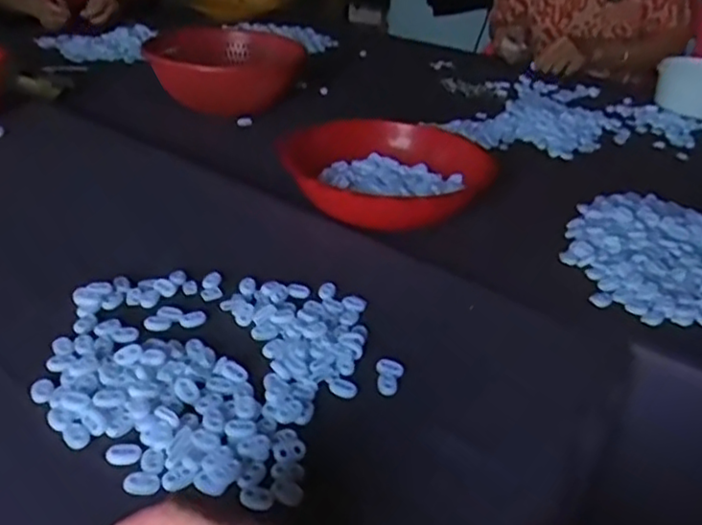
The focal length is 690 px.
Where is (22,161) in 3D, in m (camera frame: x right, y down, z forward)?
(-0.410, -0.126, 0.867)

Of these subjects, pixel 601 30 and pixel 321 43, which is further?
pixel 321 43

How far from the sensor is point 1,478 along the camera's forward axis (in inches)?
17.72

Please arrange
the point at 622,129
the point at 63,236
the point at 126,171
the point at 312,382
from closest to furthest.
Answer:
the point at 312,382
the point at 63,236
the point at 126,171
the point at 622,129

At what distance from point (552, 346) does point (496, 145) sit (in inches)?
20.44

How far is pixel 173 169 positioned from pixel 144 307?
264 millimetres

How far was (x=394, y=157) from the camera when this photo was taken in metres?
0.90

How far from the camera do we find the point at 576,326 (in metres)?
0.66

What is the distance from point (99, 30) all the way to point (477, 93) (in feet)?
2.63

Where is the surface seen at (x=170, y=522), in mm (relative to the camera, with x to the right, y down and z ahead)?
(-84, 120, 321)

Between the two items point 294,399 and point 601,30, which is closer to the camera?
point 294,399

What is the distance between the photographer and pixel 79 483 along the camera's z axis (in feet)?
1.48

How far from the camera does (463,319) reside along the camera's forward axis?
65.3cm

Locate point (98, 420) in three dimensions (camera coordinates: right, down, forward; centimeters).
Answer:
(-17.9, 11.2, 49.2)

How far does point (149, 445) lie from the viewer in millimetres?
476

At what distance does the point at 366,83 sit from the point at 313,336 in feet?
3.79

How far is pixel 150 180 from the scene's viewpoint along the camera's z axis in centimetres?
83.2

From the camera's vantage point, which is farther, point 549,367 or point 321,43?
point 321,43

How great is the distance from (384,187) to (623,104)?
0.62m

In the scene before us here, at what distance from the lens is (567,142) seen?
1077 millimetres

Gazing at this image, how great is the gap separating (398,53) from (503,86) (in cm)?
31.0

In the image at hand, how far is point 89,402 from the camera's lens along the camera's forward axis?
50.5 cm

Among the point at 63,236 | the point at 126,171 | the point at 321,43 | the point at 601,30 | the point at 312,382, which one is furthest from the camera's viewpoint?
the point at 321,43
